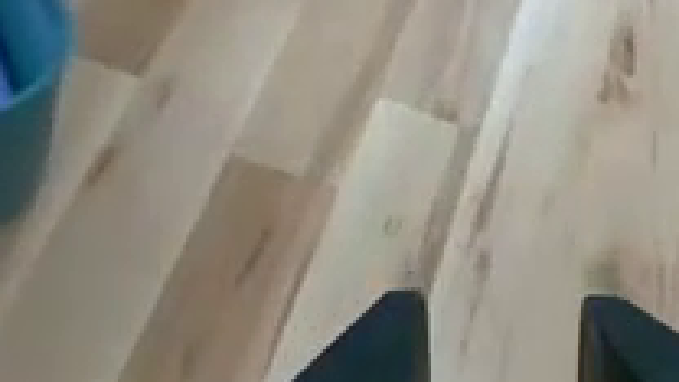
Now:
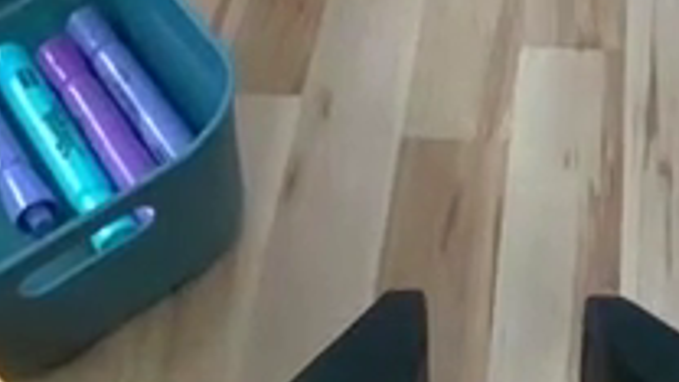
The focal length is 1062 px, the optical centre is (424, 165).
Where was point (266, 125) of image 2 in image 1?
[93, 100]
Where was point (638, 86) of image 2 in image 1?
[481, 171]
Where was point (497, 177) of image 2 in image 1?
[316, 223]
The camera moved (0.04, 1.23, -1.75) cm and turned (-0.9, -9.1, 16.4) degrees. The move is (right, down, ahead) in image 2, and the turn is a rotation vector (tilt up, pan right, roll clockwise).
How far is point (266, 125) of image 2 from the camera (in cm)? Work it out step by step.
In image 1: (93, 100)
Lens distortion: small
With the camera's turn undone = (93, 100) rotated by (0.9, 9.1, -16.4) degrees = (262, 155)
Shift in y = 155 - 125 = 30 px
Pixels from centre = 155 - 165 = -10 px
Depth = (focal length · move down - pixels from centre · move ahead) / shift = (1062 · 1.23 - (-10) · (-1.75)) / 30 = (1306.26 - 17.5) / 30 = 1288.76 / 30 = 43.0 cm
